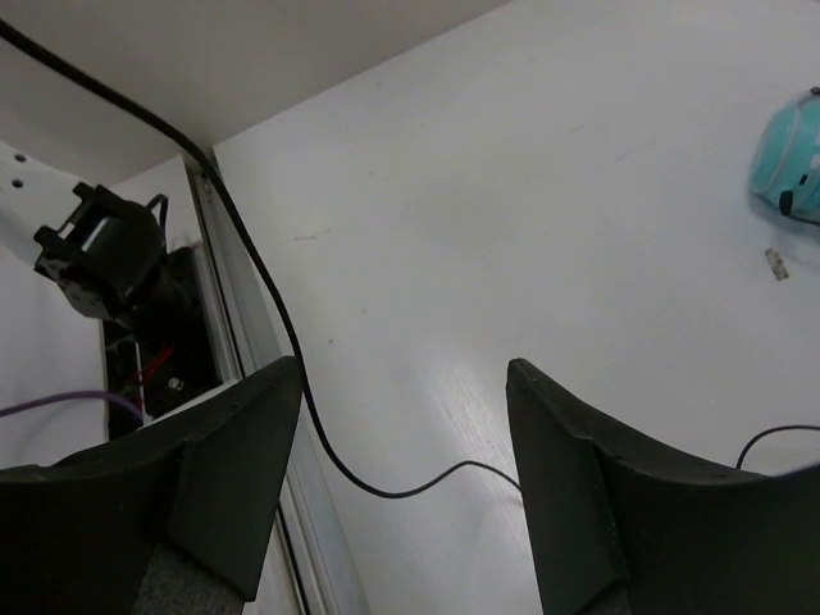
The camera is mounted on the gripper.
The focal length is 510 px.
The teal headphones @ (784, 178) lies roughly 37.5 centimetres from the fingertips.
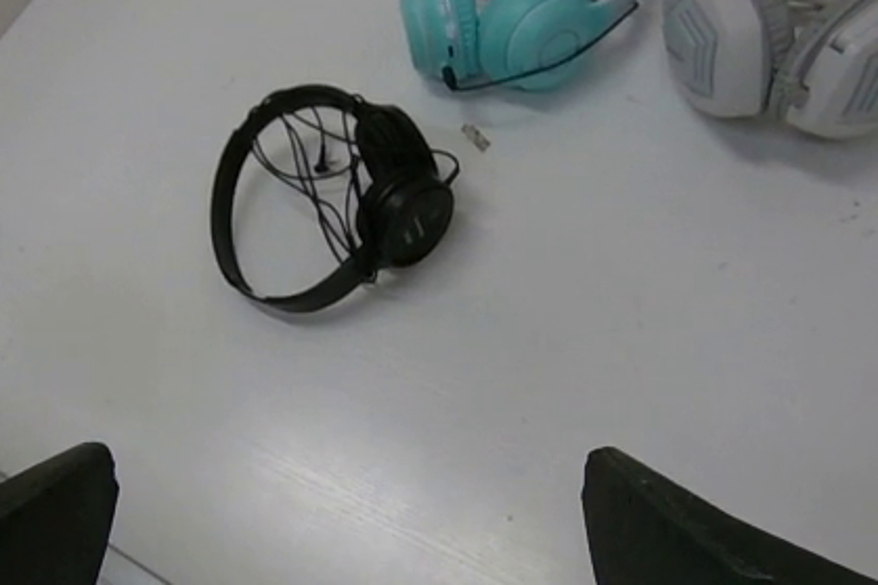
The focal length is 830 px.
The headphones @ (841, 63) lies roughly 44.5 centimetres from the fingertips.
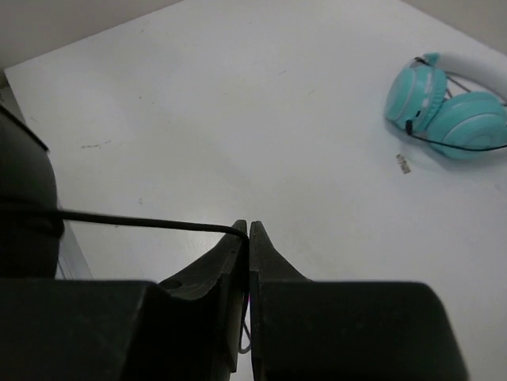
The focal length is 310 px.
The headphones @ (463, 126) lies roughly 32.5 centimetres from the fingertips.
